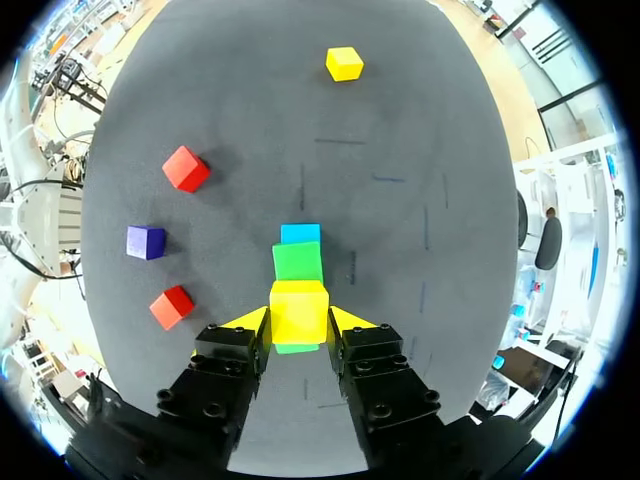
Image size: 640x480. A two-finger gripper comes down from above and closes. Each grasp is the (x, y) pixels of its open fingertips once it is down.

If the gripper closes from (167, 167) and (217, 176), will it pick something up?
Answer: Yes

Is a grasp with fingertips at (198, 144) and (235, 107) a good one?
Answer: No

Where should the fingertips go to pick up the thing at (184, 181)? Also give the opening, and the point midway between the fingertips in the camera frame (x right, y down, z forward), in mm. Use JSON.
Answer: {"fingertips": [[173, 191], [209, 152]], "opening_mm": 53, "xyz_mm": [-112, -60, 178]}

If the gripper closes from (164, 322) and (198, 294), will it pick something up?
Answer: Yes

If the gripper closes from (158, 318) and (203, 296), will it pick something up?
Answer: Yes

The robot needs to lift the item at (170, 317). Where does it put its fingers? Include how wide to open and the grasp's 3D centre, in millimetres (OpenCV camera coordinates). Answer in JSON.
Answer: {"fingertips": [[162, 280], [191, 327]], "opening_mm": 57, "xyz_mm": [-133, 73, 179]}

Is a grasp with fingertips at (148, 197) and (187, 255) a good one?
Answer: No

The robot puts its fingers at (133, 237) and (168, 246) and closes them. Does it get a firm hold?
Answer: Yes

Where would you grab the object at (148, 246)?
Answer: [[135, 212], [169, 273]]

